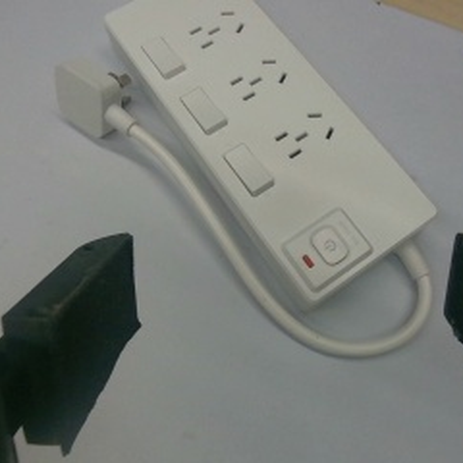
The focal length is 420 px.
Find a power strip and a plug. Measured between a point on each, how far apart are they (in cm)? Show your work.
Power strip: pixel (328, 205), depth ≈ 21.6 cm
Plug: pixel (89, 85), depth ≈ 22.3 cm
Offset in the image plane ≈ 14.2 cm
Depth offset = 22.3 - 21.6 = 0.7 cm
Total distance = sqrt(offset in the image plane^2 + depth offset^2) = sqrt(14.2^2 + 0.7^2) = 14.2 cm
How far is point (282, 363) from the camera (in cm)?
21.5
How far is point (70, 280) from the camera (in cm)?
7.6
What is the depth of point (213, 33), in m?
0.250
